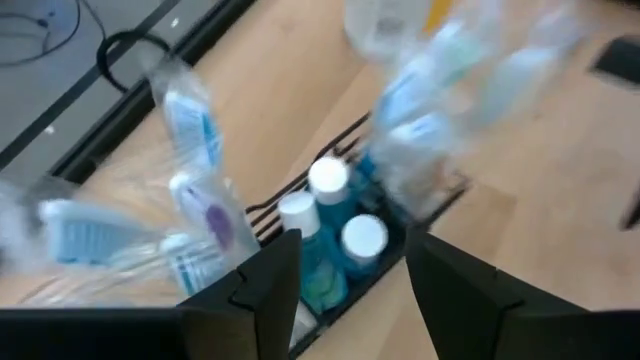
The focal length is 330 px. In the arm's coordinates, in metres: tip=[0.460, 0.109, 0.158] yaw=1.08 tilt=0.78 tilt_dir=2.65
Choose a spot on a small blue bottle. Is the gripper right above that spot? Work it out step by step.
Small blue bottle: pixel (327, 176)
Where the gripper would land: (341, 279)
Offset right in the image ≈ -0.008 m
Offset up in the image ≈ 0.051 m
Image right, in the arm's axes = (cos(yaw), sin(yaw)) = (cos(1.08), sin(1.08)) = (0.471, 0.882)
Image up, in the arm's axes = (-sin(yaw), cos(yaw)) = (-0.882, 0.471)
Move = offset right * image right + offset up * image up = -0.008 * (0.471, 0.882) + 0.051 * (-0.882, 0.471) = (-0.049, 0.017) m
Goal = tip + move = (0.460, 0.109) + (-0.049, 0.017) = (0.411, 0.126) m
Distance to move = sqrt((-0.049)^2 + 0.017^2) = 0.052 m
Lined up (within 0.02 m)? 0.052 >= 0.02, so no
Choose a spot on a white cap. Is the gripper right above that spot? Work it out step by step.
White cap: pixel (296, 205)
Where the gripper would land: (341, 279)
Offset right in the image ≈ -0.027 m
Offset up in the image ≈ 0.039 m
Image right, in the arm's axes = (cos(yaw), sin(yaw)) = (cos(1.08), sin(1.08)) = (0.471, 0.882)
Image up, in the arm's axes = (-sin(yaw), cos(yaw)) = (-0.882, 0.471)
Move = offset right * image right + offset up * image up = -0.027 * (0.471, 0.882) + 0.039 * (-0.882, 0.471) = (-0.047, -0.005) m
Goal = tip + move = (0.460, 0.109) + (-0.047, -0.005) = (0.413, 0.104) m
Distance to move = sqrt((-0.047)^2 + (-0.005)^2) = 0.047 m
Lined up (within 0.02 m)? 0.047 >= 0.02, so no
